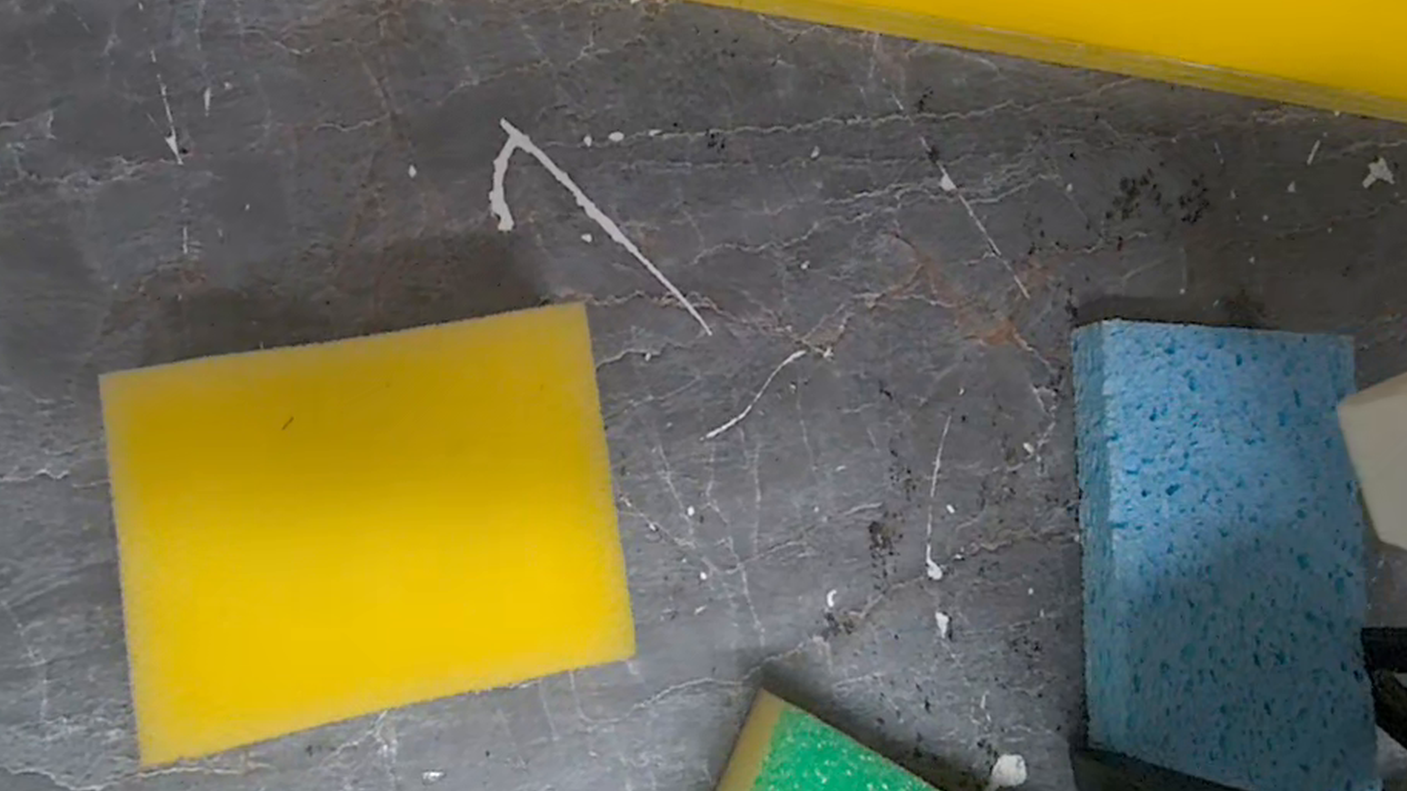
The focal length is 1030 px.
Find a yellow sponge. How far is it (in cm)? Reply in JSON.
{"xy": [365, 505], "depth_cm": 20.7}
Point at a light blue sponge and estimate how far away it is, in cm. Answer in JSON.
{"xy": [1218, 485], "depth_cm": 26.2}
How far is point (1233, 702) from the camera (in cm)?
25.8
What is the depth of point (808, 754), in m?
0.230
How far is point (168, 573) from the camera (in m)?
0.198
